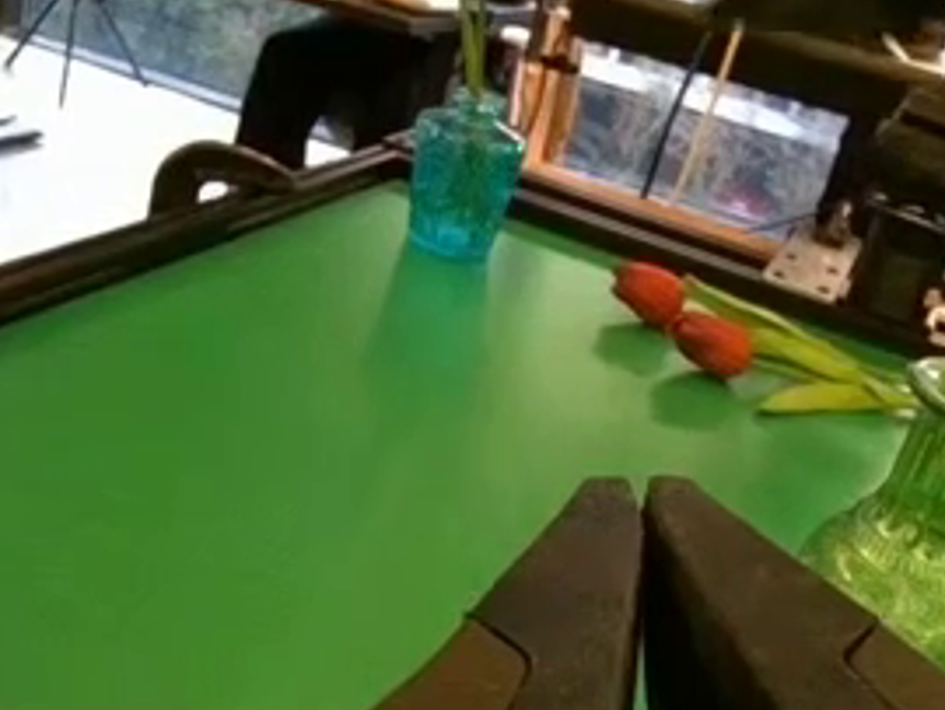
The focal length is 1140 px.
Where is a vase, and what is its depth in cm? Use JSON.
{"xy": [463, 138], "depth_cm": 71.0}
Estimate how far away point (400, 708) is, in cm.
6.3
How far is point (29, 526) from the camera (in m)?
0.391
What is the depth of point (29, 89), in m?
3.927
